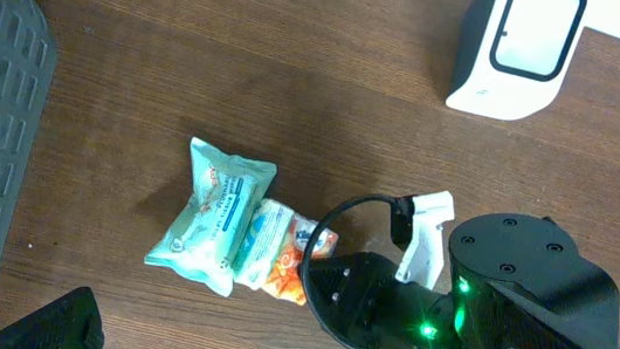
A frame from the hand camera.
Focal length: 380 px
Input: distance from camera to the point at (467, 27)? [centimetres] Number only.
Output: 40.5
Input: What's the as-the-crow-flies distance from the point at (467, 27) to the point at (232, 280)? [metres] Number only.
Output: 0.349
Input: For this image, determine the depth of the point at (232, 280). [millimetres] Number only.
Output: 333
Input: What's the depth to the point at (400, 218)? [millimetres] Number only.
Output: 311
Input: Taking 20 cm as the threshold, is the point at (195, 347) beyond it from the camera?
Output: Yes.
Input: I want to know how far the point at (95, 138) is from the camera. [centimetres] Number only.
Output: 34.7
